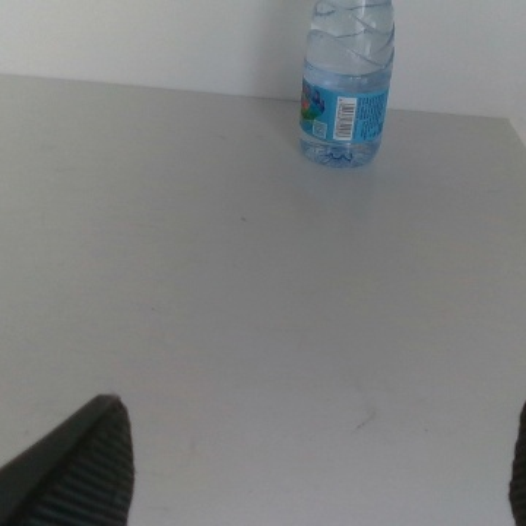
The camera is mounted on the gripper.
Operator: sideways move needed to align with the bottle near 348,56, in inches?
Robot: It comes to 1.3 inches to the right.
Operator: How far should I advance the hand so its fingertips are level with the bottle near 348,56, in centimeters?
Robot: It's 39.5 centimeters.
